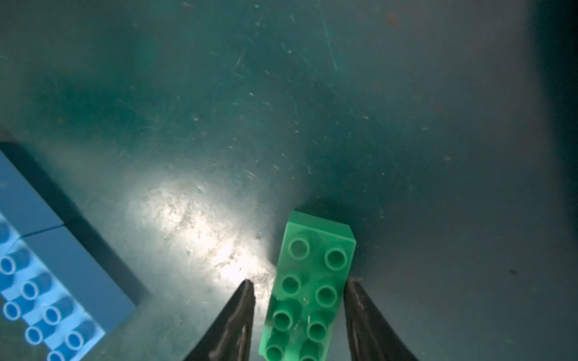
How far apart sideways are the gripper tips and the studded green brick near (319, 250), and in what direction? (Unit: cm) right: 1.2
